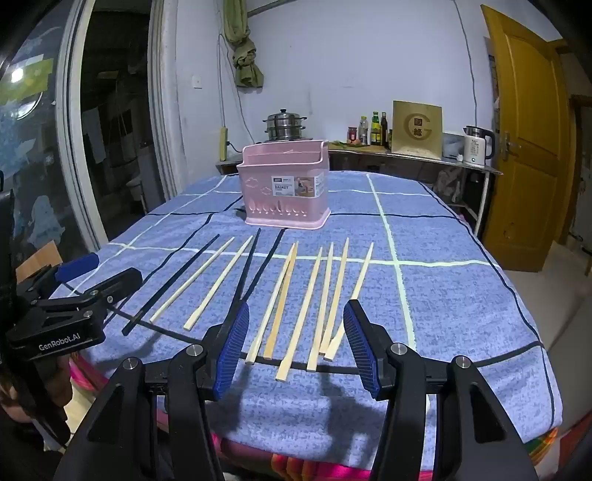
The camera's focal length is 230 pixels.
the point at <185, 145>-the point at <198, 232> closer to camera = point at <198, 232>
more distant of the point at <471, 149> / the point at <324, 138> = point at <324, 138>
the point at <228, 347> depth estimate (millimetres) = 81
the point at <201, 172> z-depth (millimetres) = 1312
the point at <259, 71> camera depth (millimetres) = 1411
